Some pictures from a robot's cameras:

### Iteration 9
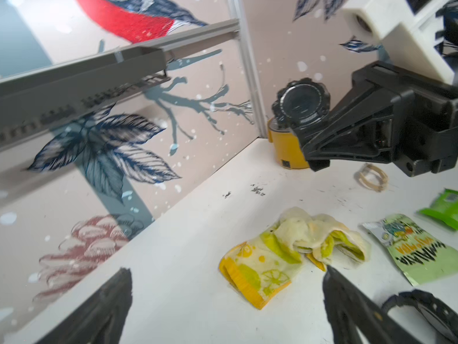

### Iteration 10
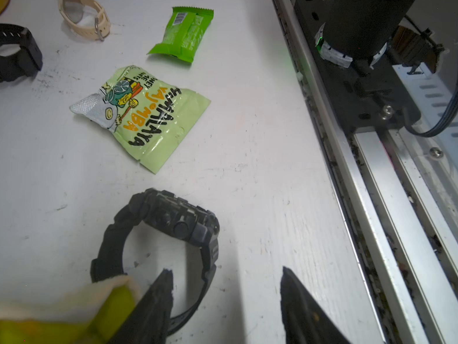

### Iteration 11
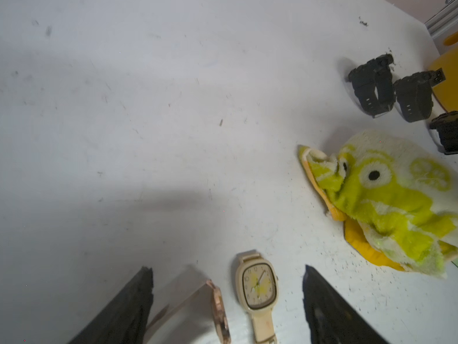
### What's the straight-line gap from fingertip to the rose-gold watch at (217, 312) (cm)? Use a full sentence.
The rose-gold watch at (217, 312) lies roughly 4.2 cm from the fingertips.

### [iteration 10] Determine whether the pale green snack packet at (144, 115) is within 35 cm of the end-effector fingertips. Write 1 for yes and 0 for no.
1

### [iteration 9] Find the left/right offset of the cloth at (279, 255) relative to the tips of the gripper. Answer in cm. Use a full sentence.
Relative to the jaws, the side-to-side position of the cloth at (279, 255) is 10.0 cm to the right.

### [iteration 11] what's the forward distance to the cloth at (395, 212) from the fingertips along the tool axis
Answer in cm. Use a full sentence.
In the gripper's forward direction, the gap from the tips to the cloth at (395, 212) measures 6.6 cm.

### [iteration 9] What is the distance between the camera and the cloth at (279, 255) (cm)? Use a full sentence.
The range from the camera to the cloth at (279, 255) is 36.4 cm.

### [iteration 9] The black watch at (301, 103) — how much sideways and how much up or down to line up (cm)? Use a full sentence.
In the wrist camera view, aligning the jaws with the black watch at (301, 103) takes a move of 7.6 cm to the right and 5.1 cm up.

